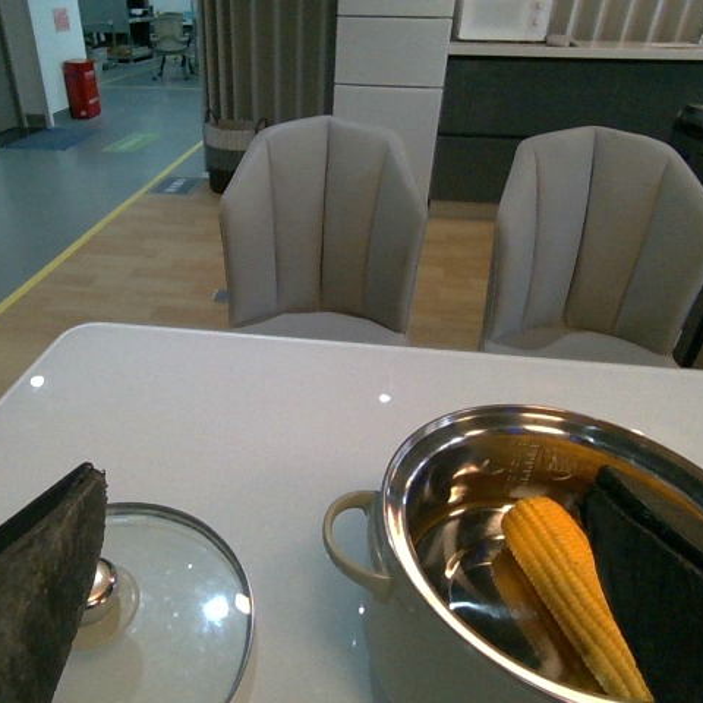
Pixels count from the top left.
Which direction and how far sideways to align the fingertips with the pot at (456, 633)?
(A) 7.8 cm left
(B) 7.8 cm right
B
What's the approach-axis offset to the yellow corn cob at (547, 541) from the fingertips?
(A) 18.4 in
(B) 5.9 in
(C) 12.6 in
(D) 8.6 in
D
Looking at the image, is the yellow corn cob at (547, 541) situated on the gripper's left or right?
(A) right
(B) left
A
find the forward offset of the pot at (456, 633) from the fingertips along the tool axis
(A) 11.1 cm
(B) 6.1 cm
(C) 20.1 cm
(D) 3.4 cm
A
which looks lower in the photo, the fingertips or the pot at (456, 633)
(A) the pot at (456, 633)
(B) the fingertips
A
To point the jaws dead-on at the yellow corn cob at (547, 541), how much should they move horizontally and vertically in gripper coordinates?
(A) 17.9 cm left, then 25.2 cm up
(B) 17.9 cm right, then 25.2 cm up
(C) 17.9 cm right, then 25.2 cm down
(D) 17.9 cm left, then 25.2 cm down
C
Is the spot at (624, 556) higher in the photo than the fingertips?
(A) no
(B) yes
A
